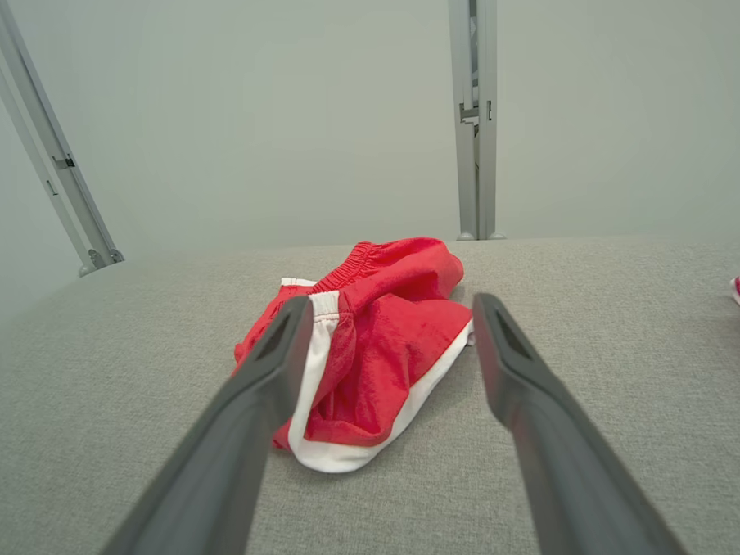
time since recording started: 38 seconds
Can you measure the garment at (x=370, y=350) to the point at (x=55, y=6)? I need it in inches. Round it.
45 inches.
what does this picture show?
a crumpled red and white piece of clothing lying on a grey surface, with two gripper fingers reaching toward it.
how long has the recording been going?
38 seconds
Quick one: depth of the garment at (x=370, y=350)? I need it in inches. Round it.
10 inches.
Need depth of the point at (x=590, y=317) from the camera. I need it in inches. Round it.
13 inches.
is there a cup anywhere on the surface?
no, there isn't one
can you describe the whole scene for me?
a red garment with white trim is bunched up on a grey, fabric-like surface, with a gripper's two dark grey fingers in front. pale panels with metal posts stand behind it and to the left. a bit of something red and white peeks in at the right edge.
